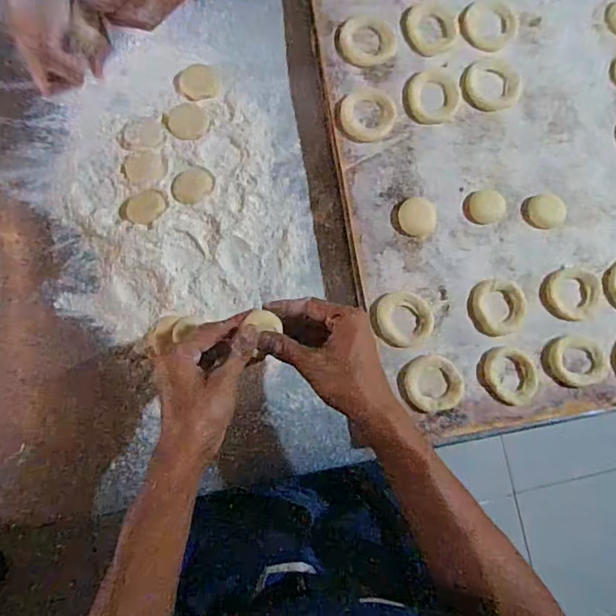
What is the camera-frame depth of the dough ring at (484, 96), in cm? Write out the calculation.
Edges: (461, 85), (521, 85)
Physical span parallel to the image plane ≈ 7.0 cm
Span in pixels = 521 - 461 = 60 px
Focal length ≈ 490 px
Distance = focal length × physical span / span in pixels = 490 × 7.0 / 60 = 57.2 cm
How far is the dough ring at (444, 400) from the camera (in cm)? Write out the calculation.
Edges: (399, 383), (463, 383)
Physical span parallel to the image plane ≈ 6.6 cm
Span in pixels = 463 - 399 = 64 px
Distance = focal length × physical span / span in pixels = 490 × 6.6 / 64 = 50.5 cm
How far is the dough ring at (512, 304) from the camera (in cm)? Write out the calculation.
Edges: (466, 308), (525, 308)
Physical span parallel to the image plane ≈ 6.2 cm
Span in pixels = 525 - 466 = 59 px
Distance = focal length × physical span / span in pixels = 490 × 6.2 / 59 = 51.5 cm
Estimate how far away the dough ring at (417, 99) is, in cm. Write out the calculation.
Edges: (403, 97), (460, 97)
Physical span parallel to the image plane ≈ 6.5 cm
Span in pixels = 460 - 403 = 57 px
Distance = focal length × physical span / span in pixels = 490 × 6.5 / 57 = 55.9 cm
